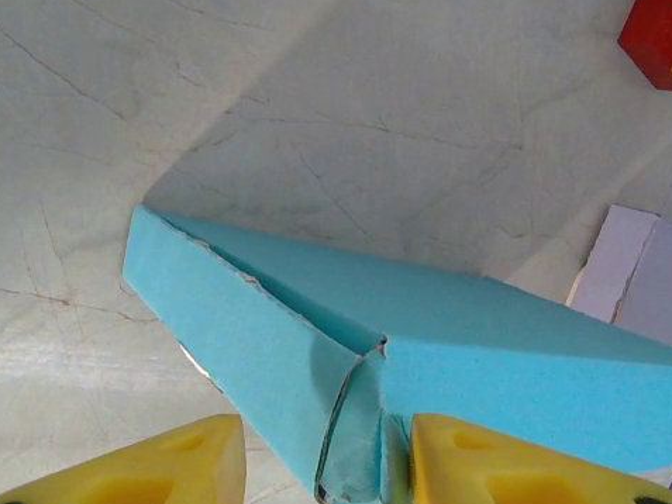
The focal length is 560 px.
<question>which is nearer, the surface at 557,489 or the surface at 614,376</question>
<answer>Pretty sure it's the surface at 557,489.</answer>
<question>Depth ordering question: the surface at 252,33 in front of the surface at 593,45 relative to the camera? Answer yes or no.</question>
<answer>yes</answer>
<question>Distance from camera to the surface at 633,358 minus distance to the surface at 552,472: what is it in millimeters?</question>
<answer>Just about 89 millimetres.</answer>
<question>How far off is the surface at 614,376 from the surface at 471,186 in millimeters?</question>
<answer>Close to 158 millimetres.</answer>
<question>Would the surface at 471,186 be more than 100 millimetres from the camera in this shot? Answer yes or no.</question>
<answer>yes</answer>
